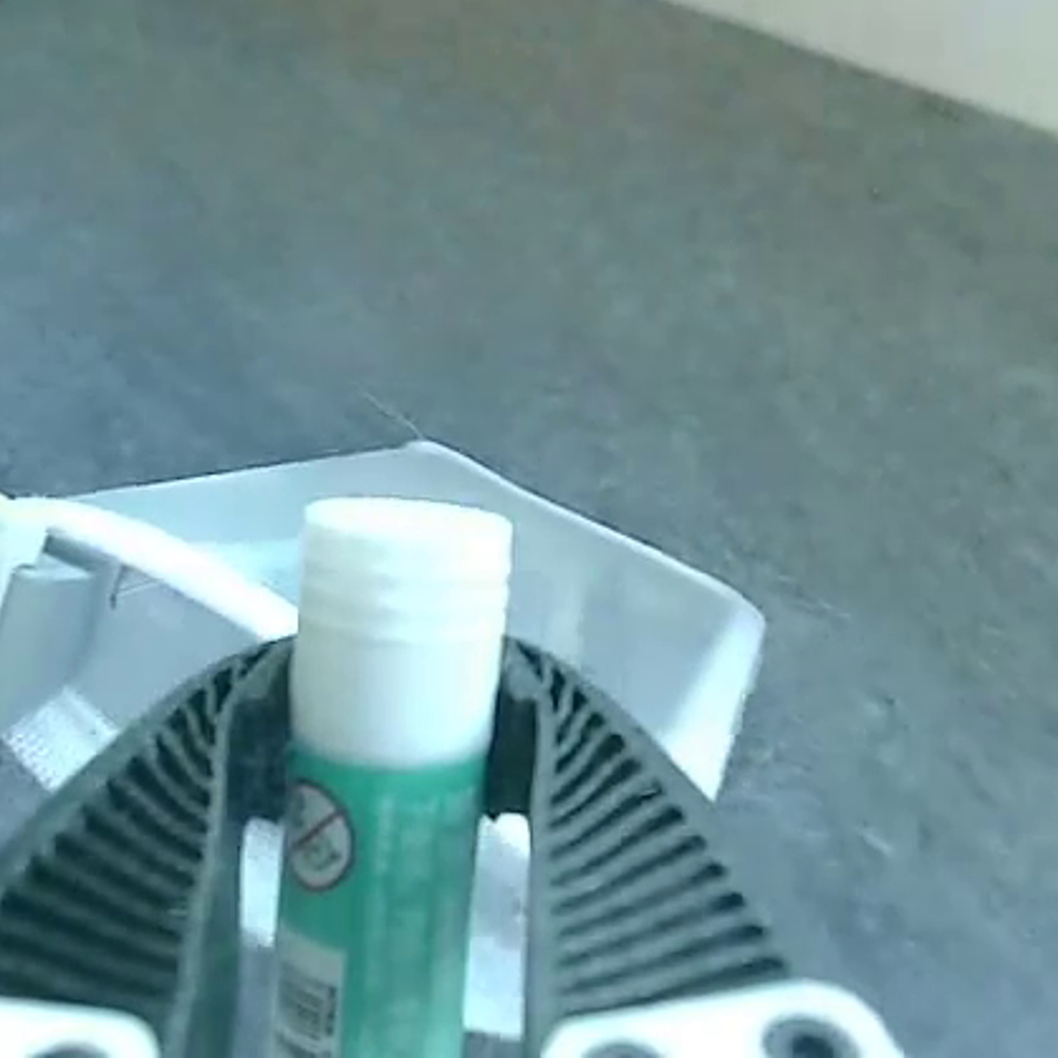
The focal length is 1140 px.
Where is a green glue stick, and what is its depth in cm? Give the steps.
Pixel: (395, 834)
Opposite edges: (289, 773), (482, 791)
Apparent size = √((482 − 289)² + (791 − 773)²) = 194 px
Actual size ≈ 2.1 cm
Depth = focal length × actual size ÷ apparent size = 1140 × 2.1 ÷ 194 = 12.3 cm
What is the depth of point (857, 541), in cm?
36.7
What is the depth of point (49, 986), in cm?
8.3
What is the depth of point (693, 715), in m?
0.340
